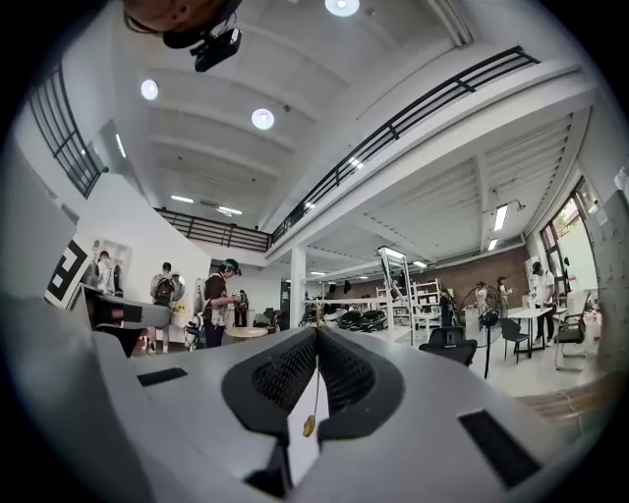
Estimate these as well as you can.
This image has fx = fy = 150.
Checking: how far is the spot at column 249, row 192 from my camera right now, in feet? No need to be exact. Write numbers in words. twenty-three feet
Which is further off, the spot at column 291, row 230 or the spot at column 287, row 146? the spot at column 287, row 146
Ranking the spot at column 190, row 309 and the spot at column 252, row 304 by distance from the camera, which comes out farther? the spot at column 252, row 304
